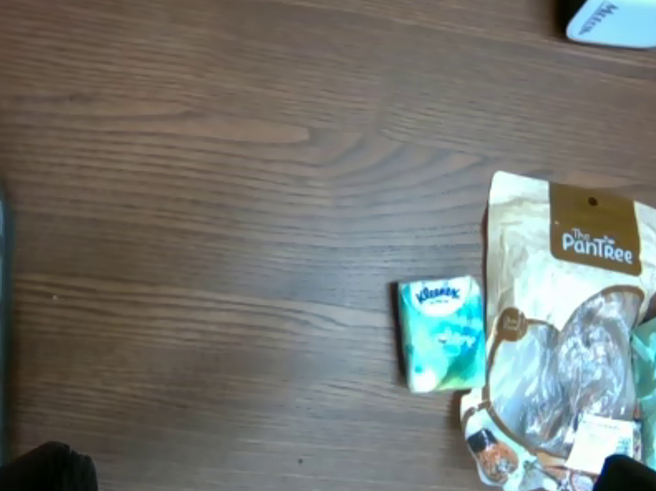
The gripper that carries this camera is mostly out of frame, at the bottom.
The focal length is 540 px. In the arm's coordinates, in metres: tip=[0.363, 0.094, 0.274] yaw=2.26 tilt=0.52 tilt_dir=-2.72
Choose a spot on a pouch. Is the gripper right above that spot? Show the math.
Pouch: at (585, 249)
Where the gripper would land: (274, 351)
Gap right in the picture ~ 0.216 m
Gap up in the picture ~ 0.073 m
Picture right, in the arm's axes = (cos(yaw), sin(yaw)) = (cos(2.26), sin(2.26)) = (-0.636, 0.772)
Picture up, in the arm's axes = (-sin(yaw), cos(yaw)) = (-0.772, -0.636)
Move = gap right * picture right + gap up * picture up = 0.216 * (-0.636, 0.772) + 0.073 * (-0.772, -0.636) = (-0.194, 0.120) m
New position = tip + move = (0.363, 0.094) + (-0.194, 0.120) = (0.169, 0.214) m
Length of the move = sqrt((-0.194)**2 + 0.120**2) = 0.228 m
Lined up (within 0.02 m)? 0.228 >= 0.02, so no
